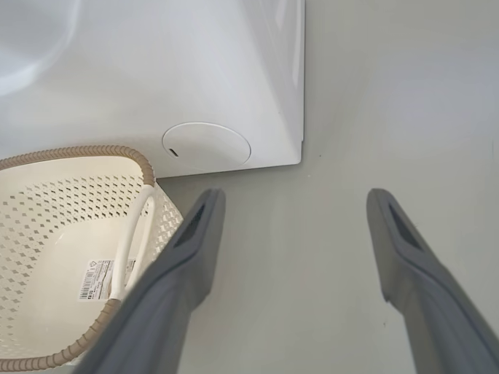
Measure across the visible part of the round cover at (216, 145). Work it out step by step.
Real size: about 11.0 cm
Opposite edges: (165, 151), (248, 142)
Size in pixels = sqrt((248 - 165)^2 + (151 - 142)^2) = 83 px
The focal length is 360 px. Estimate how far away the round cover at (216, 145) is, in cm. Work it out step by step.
Distance from the camera = focal length * real size / size in pixels = 360 * 11.0 / 83 = 47.7 cm
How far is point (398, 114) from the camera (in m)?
0.503
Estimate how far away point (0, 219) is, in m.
0.470
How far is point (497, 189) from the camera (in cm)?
41.2
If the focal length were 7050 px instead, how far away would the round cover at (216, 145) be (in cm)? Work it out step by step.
Distance from the camera = focal length * real size / size in pixels = 7050 * 11.0 / 83 = 934.3 cm
